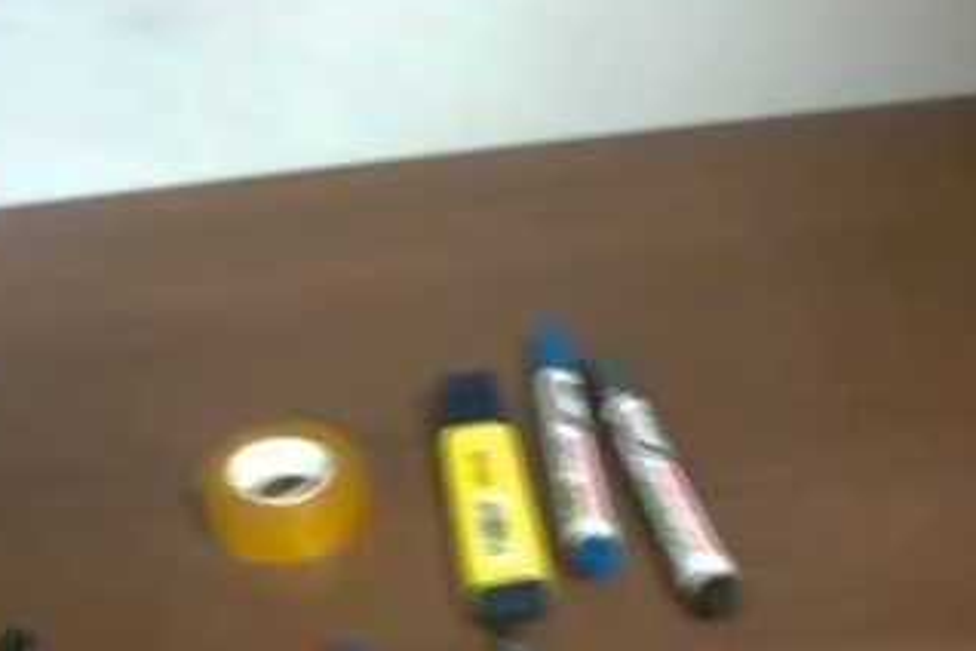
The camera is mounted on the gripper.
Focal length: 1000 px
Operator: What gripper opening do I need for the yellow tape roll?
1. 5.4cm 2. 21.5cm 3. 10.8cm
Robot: 1.
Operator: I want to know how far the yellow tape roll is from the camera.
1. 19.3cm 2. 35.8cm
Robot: 2.
